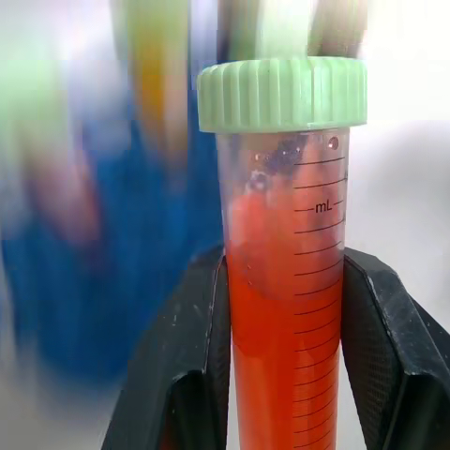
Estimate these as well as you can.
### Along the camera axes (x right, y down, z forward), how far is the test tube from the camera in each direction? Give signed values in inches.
(0.2, -0.8, 2.5)

